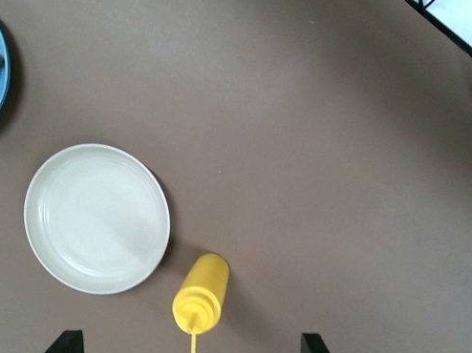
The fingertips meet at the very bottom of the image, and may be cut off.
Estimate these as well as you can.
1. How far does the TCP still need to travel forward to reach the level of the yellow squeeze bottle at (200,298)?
0.185m or so.
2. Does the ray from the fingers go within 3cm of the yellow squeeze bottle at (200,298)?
No
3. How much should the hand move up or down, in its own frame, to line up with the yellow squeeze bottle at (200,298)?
Move the gripper 0.049m down.
